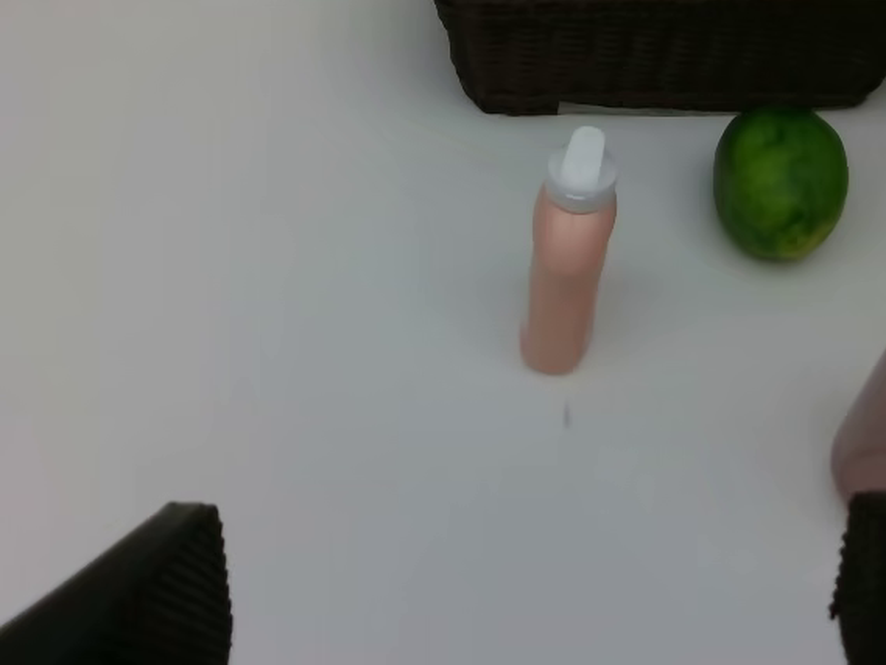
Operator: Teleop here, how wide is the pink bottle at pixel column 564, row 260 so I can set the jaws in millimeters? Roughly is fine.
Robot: 29 millimeters.
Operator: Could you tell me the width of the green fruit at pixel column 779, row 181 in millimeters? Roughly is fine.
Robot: 62 millimeters.
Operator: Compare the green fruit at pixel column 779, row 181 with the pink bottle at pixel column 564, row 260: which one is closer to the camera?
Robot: The pink bottle.
